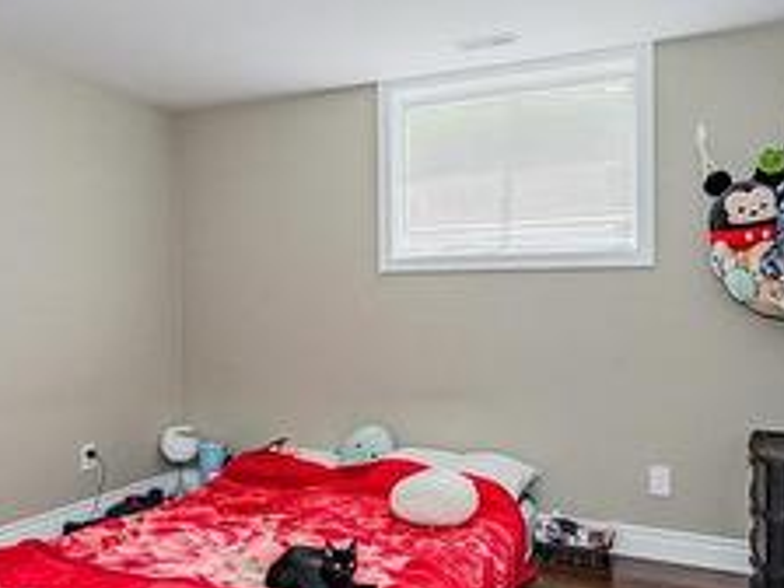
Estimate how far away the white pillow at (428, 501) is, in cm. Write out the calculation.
Endpoints: (388, 494), (479, 501)
Actual size ≈ 35.6 cm
Size in the image = √((479 - 388)² + (501 - 494)²) = 91 px
Focal length ≈ 730 px
Distance from the camera = focal length · actual size / size in the image = 730 · 35.6 / 91 = 285.6 cm
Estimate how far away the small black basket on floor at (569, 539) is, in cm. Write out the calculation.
Endpoints: (533, 535), (614, 547)
Actual size ≈ 36.3 cm
Size in the image = √((614 - 533)² + (547 - 535)²) = 82 px
Distance from the camera = focal length · actual size / size in the image = 730 · 36.3 / 82 = 323.2 cm
